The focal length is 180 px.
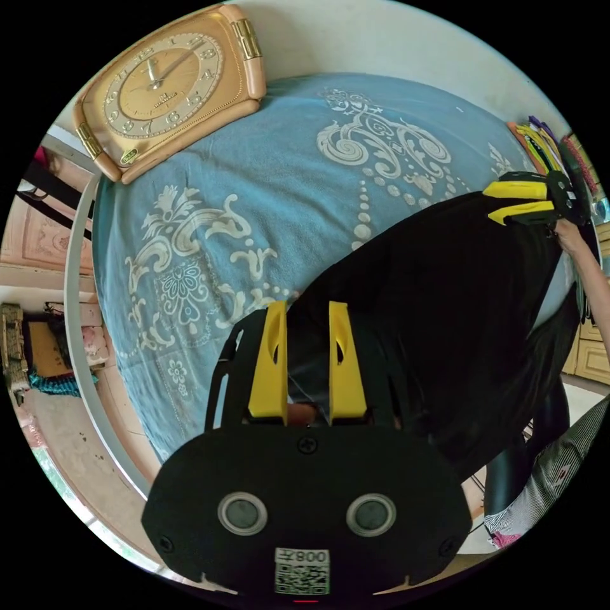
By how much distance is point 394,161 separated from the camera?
0.230 metres

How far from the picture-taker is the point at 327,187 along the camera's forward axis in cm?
23.8

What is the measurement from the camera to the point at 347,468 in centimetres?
4.1

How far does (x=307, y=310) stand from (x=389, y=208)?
20.5 cm

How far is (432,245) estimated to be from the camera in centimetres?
21.2

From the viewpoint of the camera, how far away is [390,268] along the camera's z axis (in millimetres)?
214

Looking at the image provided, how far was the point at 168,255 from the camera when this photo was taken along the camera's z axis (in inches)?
9.94

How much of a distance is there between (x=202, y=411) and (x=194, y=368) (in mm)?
80

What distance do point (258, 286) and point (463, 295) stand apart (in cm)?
31.2

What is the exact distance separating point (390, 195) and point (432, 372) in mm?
279

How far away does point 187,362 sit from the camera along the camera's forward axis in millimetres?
250

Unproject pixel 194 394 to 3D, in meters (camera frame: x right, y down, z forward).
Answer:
(-0.194, 0.144, 0.249)

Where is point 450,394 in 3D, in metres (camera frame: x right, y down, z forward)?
(0.227, 0.134, 0.208)

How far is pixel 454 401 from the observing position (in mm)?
207

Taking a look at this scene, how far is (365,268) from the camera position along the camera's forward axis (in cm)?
21.4

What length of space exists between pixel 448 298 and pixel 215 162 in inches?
18.41

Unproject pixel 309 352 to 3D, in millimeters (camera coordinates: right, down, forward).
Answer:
(2, 51, 211)

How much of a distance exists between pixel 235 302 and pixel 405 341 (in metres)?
0.242
